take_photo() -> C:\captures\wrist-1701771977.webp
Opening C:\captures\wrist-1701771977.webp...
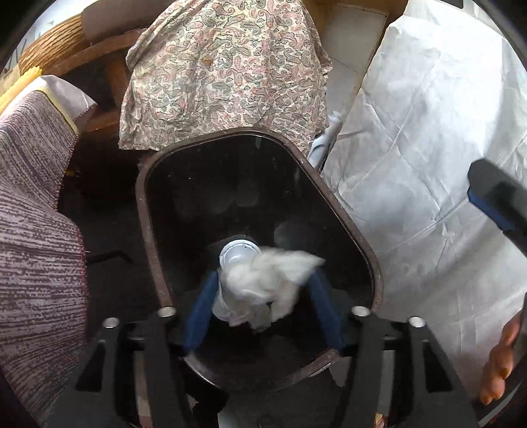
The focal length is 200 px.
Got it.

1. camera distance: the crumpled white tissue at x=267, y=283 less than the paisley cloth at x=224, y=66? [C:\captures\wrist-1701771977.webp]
Yes
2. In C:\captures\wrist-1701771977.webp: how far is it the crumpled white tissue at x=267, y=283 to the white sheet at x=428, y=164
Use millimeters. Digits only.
303
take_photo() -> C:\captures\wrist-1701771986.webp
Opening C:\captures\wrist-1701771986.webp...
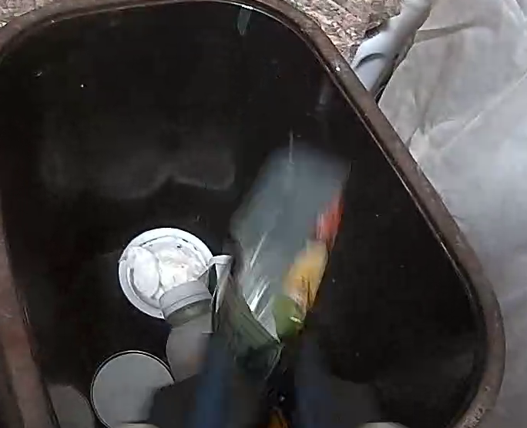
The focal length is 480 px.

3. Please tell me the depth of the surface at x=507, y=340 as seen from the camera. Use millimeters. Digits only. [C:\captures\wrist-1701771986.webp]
367
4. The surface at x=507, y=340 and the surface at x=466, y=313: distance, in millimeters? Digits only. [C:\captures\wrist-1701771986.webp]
204
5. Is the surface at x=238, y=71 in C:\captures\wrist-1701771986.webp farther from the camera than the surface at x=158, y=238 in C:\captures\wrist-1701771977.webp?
Yes
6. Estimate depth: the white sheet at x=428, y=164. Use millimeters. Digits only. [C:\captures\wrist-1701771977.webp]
228
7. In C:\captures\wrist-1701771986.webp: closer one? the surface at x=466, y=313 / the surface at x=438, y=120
surface at x=466, y=313
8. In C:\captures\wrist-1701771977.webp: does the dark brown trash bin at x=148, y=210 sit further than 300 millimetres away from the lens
No
